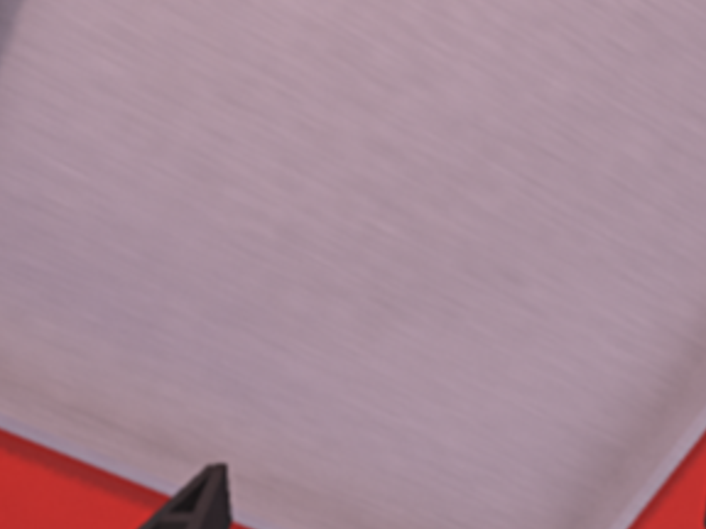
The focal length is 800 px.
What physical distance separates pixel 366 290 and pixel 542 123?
88mm

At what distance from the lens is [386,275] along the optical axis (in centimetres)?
29.7

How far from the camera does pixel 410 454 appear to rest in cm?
32.5

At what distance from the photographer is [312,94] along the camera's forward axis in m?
0.274

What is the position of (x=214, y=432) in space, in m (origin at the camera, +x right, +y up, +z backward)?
(-0.055, -0.067, -0.324)

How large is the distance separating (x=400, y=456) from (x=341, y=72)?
15.5 centimetres

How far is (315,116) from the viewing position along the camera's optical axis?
277 mm

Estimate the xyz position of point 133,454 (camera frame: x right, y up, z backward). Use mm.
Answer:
(-84, -73, -313)

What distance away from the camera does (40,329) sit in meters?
0.310

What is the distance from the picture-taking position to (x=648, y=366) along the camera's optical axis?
30.7 centimetres

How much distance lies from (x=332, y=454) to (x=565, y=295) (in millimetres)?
114

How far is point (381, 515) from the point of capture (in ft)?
1.105

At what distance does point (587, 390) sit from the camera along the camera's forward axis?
31.2cm
